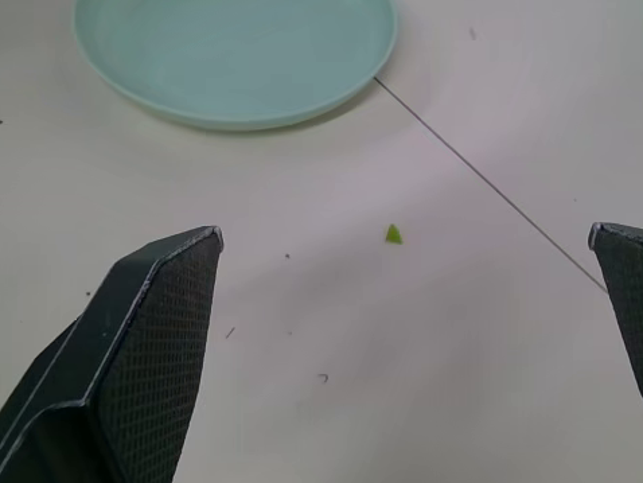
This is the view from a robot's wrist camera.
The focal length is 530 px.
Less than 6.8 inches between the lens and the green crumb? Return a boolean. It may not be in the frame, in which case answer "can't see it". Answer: false
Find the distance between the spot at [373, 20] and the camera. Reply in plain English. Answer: Somewhere near 14.2 inches.
